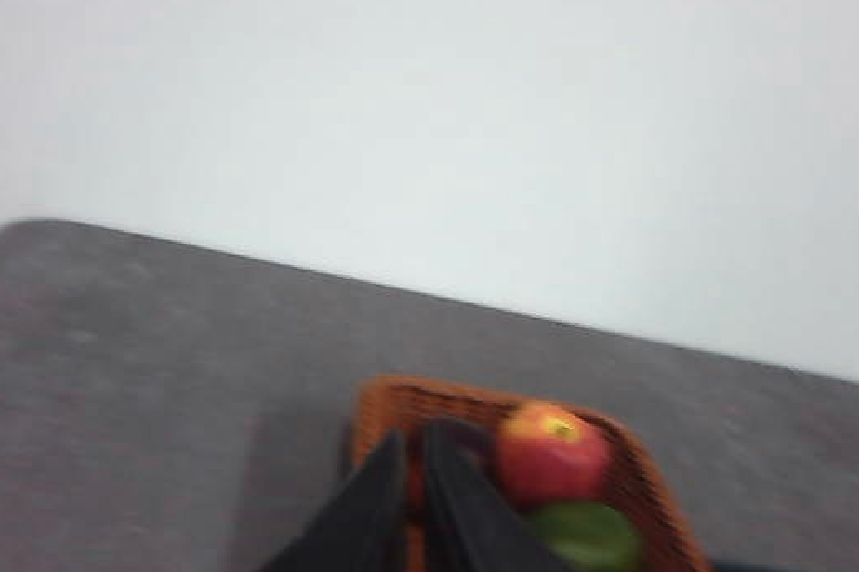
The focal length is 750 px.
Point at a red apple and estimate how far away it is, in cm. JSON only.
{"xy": [553, 456], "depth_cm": 44.9}
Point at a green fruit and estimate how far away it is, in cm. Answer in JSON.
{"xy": [592, 536], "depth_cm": 41.0}
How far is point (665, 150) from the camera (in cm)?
76.1
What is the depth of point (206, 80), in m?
0.696
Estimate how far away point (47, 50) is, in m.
0.674
